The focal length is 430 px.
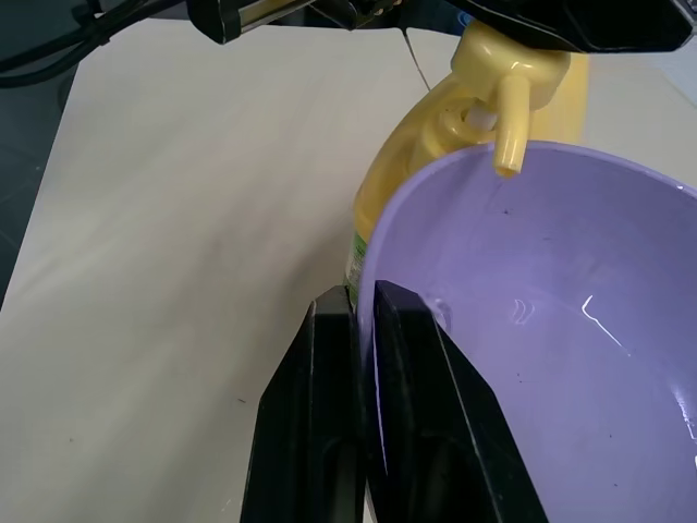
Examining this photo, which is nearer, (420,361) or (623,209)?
(420,361)

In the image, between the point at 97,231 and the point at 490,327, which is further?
the point at 97,231

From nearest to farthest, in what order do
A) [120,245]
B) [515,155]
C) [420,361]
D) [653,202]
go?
1. [420,361]
2. [515,155]
3. [653,202]
4. [120,245]

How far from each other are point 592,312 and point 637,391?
28mm

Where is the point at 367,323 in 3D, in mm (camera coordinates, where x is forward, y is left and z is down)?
(82, -5, 12)

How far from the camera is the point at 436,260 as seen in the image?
0.442 ft

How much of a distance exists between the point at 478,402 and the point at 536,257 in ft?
0.30

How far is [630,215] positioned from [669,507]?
0.276 ft

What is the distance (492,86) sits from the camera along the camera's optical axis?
0.389ft

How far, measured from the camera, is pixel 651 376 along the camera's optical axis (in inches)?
5.38

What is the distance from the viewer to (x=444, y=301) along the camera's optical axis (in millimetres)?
138

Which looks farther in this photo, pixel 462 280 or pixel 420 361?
pixel 462 280

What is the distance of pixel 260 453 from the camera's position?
0.06m

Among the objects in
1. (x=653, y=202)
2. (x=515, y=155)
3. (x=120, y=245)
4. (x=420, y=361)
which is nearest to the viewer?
(x=420, y=361)

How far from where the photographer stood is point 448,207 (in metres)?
0.13

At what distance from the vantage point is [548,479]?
11.5 centimetres

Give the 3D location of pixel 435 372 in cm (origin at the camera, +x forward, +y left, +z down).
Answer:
(6.6, -1.4, 1.7)

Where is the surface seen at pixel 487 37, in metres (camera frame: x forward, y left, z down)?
(0.112, -0.038, -0.059)

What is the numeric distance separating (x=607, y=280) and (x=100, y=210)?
318mm

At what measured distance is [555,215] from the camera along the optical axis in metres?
0.14

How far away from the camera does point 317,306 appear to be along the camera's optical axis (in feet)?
0.26

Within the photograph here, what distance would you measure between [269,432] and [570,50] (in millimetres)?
112
